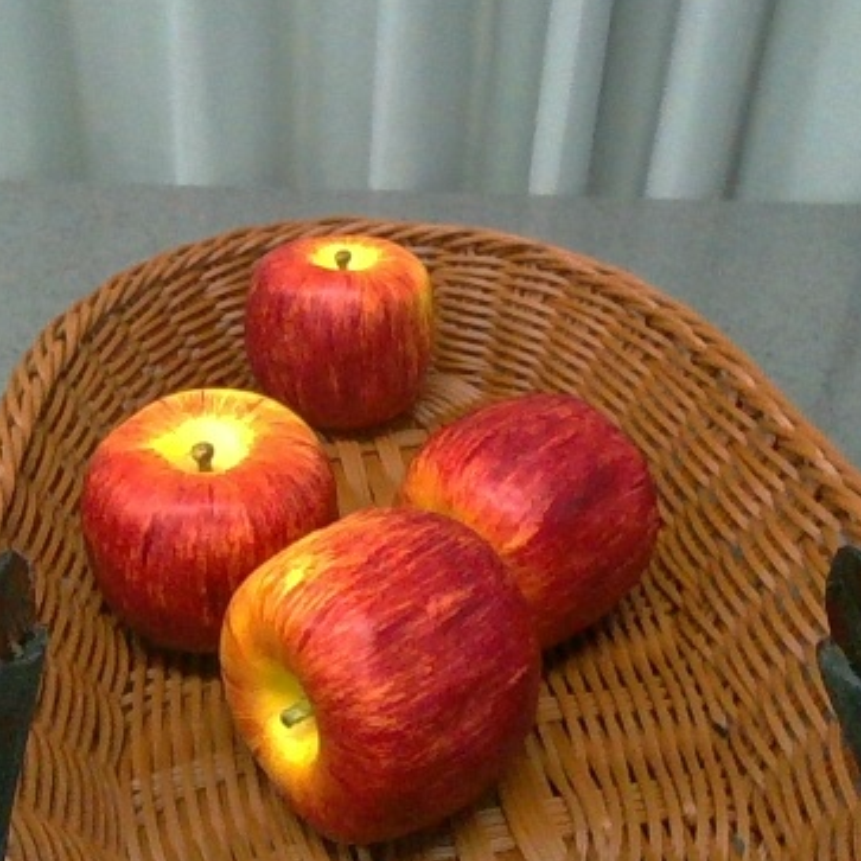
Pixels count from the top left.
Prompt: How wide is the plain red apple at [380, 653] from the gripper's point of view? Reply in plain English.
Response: 7.0 centimeters wide.

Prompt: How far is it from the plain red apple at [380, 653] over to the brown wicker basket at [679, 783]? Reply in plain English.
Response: I'd say 9.9 centimeters.

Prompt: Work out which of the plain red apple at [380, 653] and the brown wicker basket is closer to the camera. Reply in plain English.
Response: I'd say the plain red apple.

